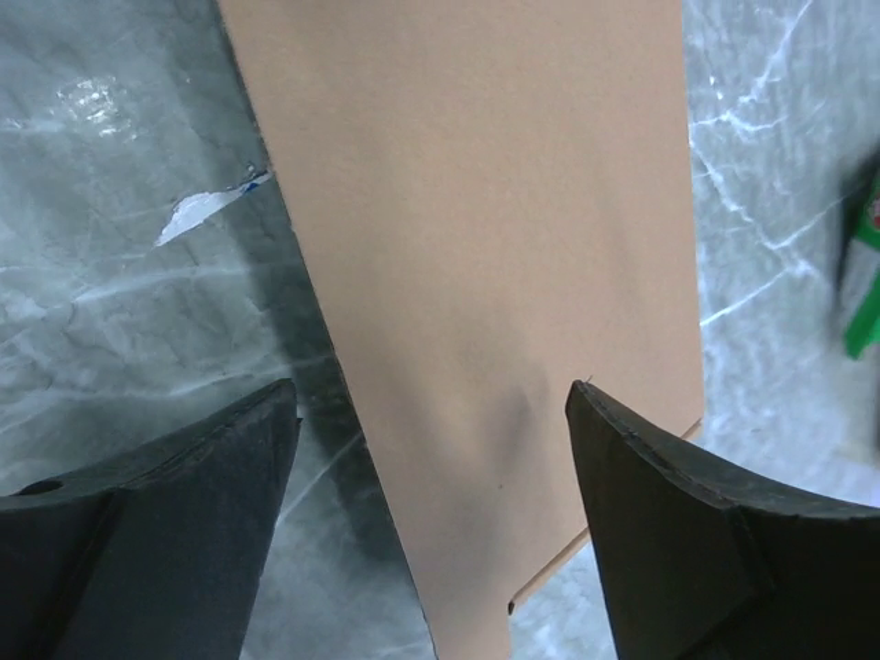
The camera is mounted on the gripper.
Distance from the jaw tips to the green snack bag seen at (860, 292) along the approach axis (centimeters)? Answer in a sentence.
The gripper's remaining advance to be level with the green snack bag seen at (860, 292) is 19.9 cm.

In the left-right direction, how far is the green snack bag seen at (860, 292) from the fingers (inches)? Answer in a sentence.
The sideways correction needed to align the end effector with the green snack bag seen at (860, 292) is 12.3 in to the right.

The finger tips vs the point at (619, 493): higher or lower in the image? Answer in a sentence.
In the image, the finger tips appear higher than the point at (619, 493).

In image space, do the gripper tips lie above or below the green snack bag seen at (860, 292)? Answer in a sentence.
The gripper tips appear below the green snack bag seen at (860, 292) in the picture.

